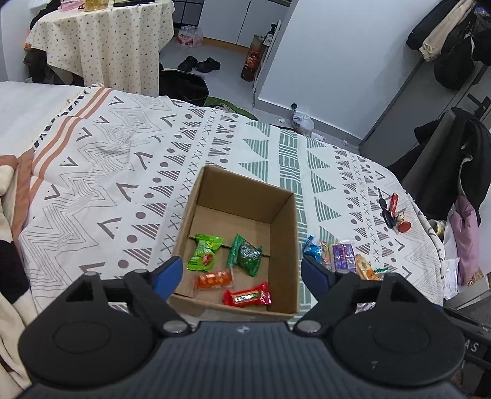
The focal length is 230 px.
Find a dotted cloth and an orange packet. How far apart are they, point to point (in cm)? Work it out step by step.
Dotted cloth: pixel (101, 40), depth ≈ 50.1 cm
Orange packet: pixel (213, 279), depth ≈ 31.7 cm
Offset across the image ≈ 78.5 cm
Depth offset = 50.1 - 31.7 = 18.4 cm
Total distance = √(offset across the image² + depth offset²) = √(78.5² + 18.4²) = 80.6 cm
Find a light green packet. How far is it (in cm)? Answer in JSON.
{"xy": [204, 252], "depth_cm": 34.2}
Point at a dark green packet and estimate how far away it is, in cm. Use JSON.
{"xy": [247, 254], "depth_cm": 35.5}
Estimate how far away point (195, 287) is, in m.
0.315
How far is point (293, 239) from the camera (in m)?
0.322
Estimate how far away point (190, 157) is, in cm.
50.3
